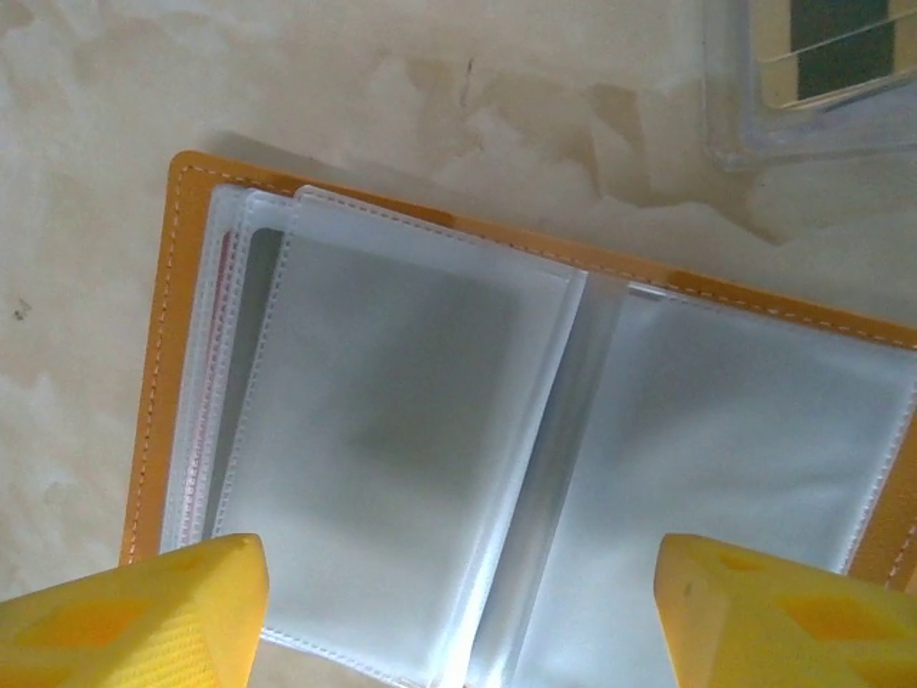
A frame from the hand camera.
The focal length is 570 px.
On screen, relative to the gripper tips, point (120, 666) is lower.
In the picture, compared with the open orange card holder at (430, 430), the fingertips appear lower.
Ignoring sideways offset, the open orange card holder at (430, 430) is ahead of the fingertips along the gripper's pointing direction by 0.026 m.
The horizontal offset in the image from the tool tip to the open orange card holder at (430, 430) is 0.006 m to the left.
